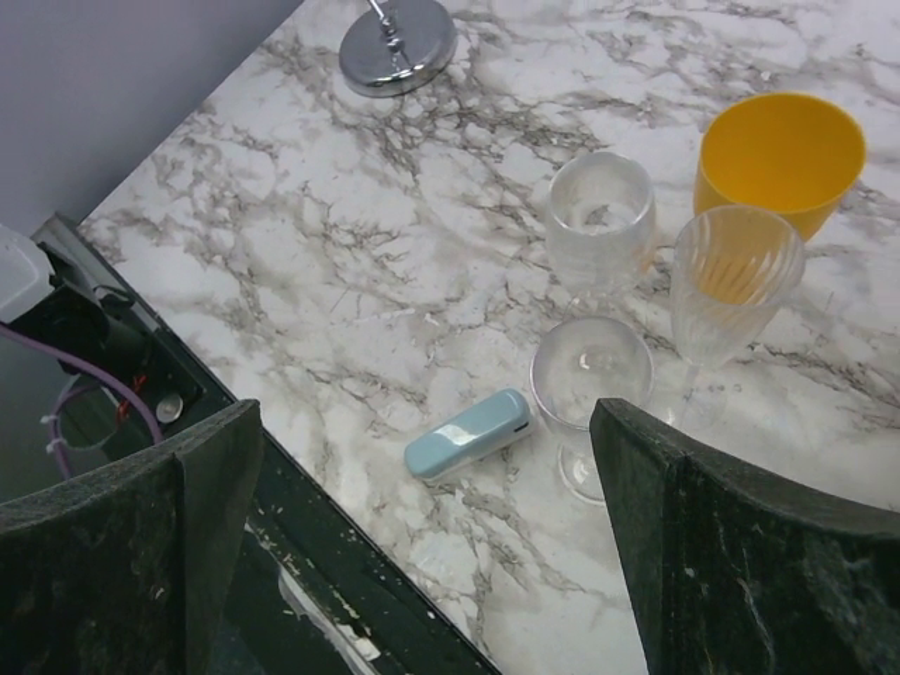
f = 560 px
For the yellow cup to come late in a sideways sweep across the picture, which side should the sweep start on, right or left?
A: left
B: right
A
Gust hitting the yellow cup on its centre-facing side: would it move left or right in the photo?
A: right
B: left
A
